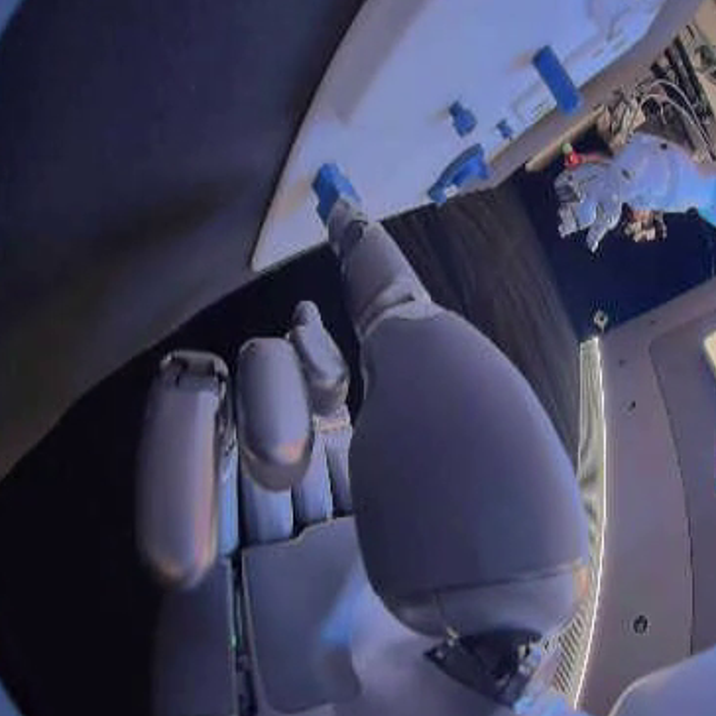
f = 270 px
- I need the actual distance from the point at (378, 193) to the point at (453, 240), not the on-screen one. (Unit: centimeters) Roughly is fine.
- About 105 cm, straight-line.
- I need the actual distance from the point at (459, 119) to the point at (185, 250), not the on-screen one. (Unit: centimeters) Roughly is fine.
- About 16 cm, straight-line.
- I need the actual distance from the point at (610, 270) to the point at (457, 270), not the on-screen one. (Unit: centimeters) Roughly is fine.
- About 235 cm, straight-line.
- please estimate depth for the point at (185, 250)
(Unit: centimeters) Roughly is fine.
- It's about 12 cm away.
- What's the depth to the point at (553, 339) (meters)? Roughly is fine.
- About 1.69 m.
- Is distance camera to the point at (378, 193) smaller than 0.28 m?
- Yes
